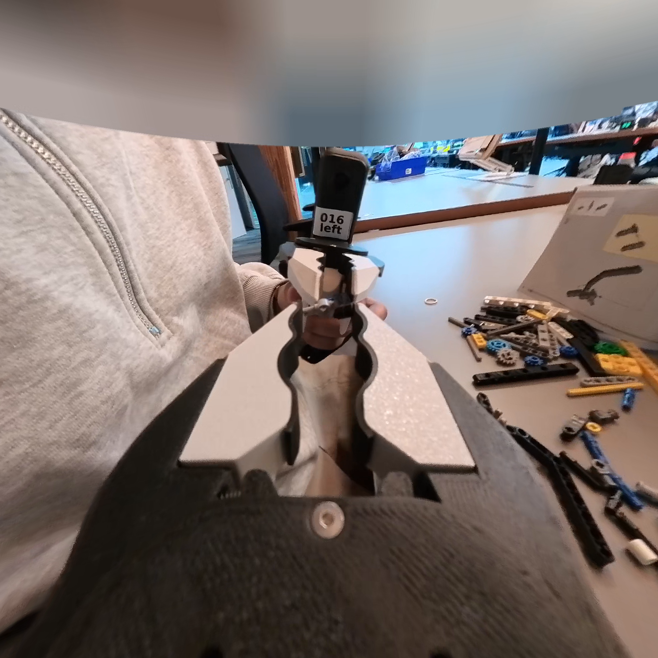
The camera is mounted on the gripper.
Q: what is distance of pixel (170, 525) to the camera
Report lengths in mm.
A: Roughly 52 millimeters from the viewpoint.
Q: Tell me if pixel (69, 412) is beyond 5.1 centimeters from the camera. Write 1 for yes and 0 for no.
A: 1
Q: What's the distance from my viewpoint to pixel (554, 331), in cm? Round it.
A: That's 29 centimeters.
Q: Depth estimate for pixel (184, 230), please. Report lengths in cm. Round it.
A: 21 centimeters, roughly.
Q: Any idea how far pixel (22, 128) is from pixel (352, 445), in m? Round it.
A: Estimated: 0.25 meters.
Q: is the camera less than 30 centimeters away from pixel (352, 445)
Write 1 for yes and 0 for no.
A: 1
